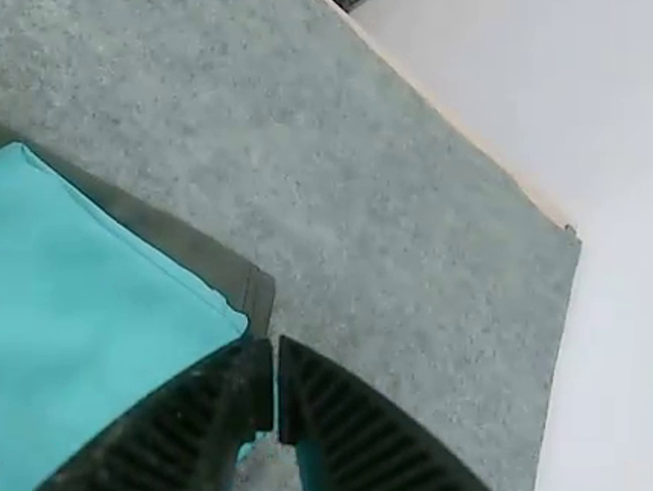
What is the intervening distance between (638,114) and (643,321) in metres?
0.19

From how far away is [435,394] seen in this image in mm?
474

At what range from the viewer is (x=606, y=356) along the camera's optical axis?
532mm

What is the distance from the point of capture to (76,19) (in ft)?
1.18

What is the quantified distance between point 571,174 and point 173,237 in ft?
1.36

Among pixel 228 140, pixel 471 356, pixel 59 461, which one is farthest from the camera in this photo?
pixel 471 356

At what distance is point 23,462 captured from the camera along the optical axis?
0.892ft

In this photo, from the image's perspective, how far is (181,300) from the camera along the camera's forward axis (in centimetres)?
33.3

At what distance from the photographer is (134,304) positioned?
12.57 inches

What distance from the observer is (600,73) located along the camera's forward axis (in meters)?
0.66

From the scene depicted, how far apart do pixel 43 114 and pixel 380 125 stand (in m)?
0.23

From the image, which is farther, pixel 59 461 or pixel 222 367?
pixel 59 461

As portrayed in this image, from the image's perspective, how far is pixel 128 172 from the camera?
363mm

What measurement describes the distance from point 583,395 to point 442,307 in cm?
14.0

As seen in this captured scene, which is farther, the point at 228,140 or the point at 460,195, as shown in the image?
the point at 460,195

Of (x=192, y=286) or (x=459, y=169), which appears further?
(x=459, y=169)

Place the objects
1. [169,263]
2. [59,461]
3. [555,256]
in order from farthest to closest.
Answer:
[555,256]
[169,263]
[59,461]

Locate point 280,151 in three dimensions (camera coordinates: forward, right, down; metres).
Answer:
(0.428, -0.029, -0.058)

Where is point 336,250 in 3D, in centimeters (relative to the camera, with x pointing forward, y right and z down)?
(44.1, 0.6, 0.3)

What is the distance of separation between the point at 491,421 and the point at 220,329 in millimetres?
253

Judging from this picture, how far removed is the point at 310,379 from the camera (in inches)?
4.73

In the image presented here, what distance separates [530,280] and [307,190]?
0.23m

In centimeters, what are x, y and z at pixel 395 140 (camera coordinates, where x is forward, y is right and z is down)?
(49.2, 4.9, -7.4)
